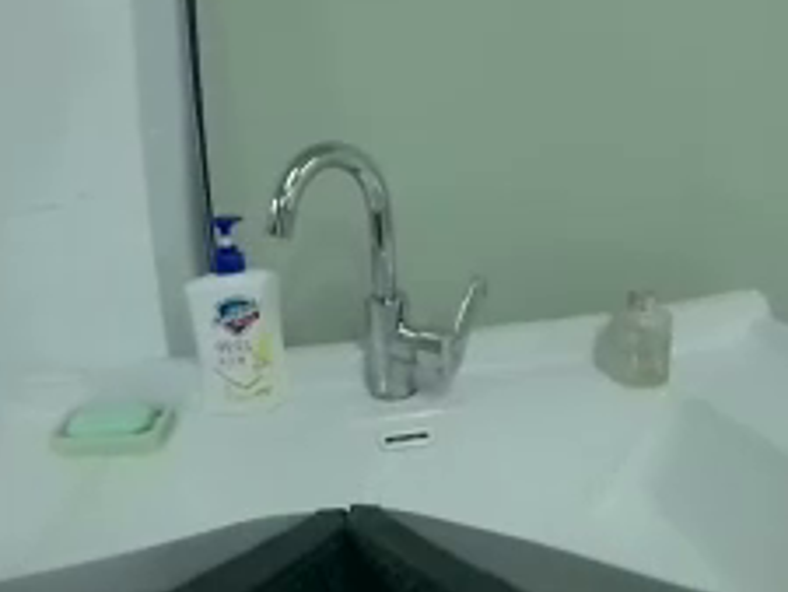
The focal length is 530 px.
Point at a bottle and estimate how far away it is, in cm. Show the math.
Location: (229, 303)
Endpoints: (222, 218), (245, 409)
Apparent size = sqrt((245 - 222)^2 + (409 - 218)^2) = 192 px
Real size: about 19.2 cm
Distance from the camera = focal length * real size / apparent size = 530 * 19.2 / 192 = 53.0 cm
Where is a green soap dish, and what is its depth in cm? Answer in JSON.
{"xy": [138, 425], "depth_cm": 49.8}
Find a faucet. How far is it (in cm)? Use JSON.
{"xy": [408, 359], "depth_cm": 51.8}
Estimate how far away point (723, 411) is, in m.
0.442
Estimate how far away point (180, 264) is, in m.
0.657
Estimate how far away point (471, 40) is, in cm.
69.9
